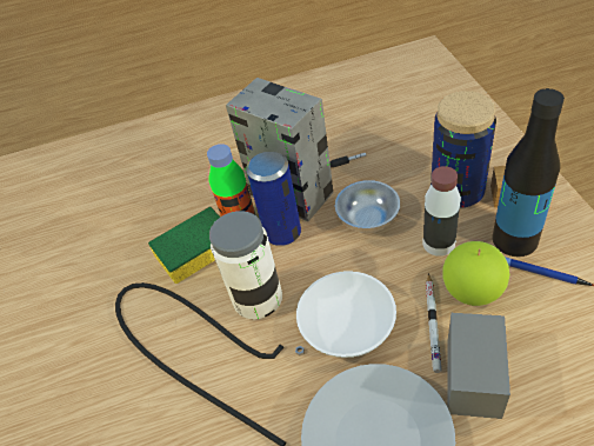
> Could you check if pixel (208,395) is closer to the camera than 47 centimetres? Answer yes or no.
No
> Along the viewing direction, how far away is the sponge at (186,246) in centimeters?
79.0 centimetres
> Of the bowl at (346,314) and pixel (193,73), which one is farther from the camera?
Pixel (193,73)
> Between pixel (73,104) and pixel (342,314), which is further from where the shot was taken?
Pixel (73,104)
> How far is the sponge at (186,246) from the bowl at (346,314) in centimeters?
23.7 centimetres
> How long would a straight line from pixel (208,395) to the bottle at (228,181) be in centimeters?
26.6 centimetres
